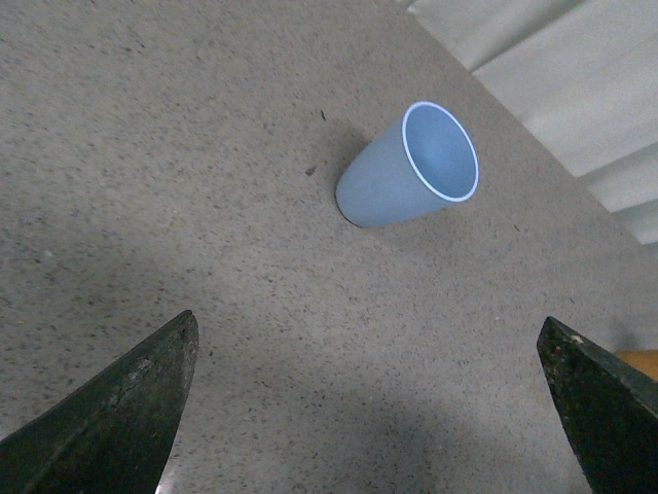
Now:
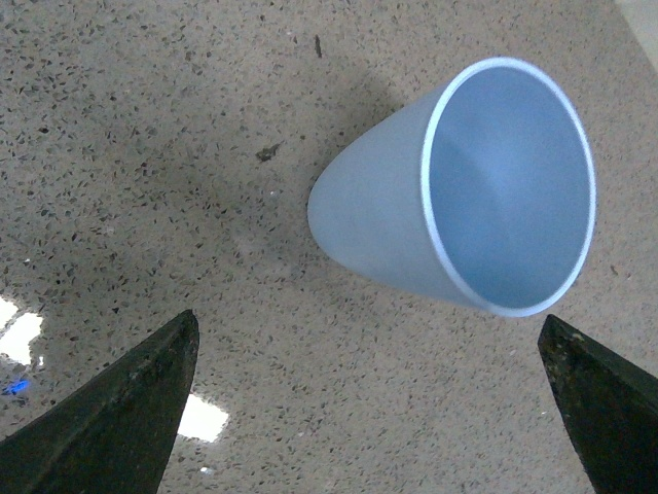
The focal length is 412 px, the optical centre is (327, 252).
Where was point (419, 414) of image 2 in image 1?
[422, 316]
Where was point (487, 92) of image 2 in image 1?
[420, 117]
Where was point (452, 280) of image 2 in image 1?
[426, 186]
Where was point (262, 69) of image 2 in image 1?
[299, 129]
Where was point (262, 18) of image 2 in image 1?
[294, 104]
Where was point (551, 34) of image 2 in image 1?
[441, 95]
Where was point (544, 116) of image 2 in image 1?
[446, 125]
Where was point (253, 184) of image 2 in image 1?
[307, 187]
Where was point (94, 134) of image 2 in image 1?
[231, 167]
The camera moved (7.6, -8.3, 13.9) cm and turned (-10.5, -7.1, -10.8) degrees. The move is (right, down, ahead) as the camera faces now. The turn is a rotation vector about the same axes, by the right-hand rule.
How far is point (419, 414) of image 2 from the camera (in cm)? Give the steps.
Match in image 1: (422, 316)
Lens distortion: small
With the camera's turn undone = (422, 316) rotated by (10.5, 7.1, 10.8) degrees = (468, 263)
Shift in y = 263 − 414 = -151 px
Pixels from centre = 263 − 252 = 11 px
Depth = (focal length × move down − pixels from centre × move ahead) / shift = (412 × (-8.3) − 11 × 13.9) / (-151) = (-3419.6 − 152.9) / (-151) = -3572.5 / (-151) = 23.7 cm
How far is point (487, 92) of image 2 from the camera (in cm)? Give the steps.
Match in image 1: (420, 117)
Lens distortion: small
With the camera's turn undone = (420, 117) rotated by (10.5, 7.1, 10.8) degrees = (520, 48)
Shift in y = 48 − 92 = -44 px
Pixels from centre = 48 − 252 = -204 px
Depth = (focal length × move down − pixels from centre × move ahead) / shift = (412 × (-8.3) − (-204) × 13.9) / (-44) = (-3419.6 − (-2835.6)) / (-44) = -584 / (-44) = 13.3 cm
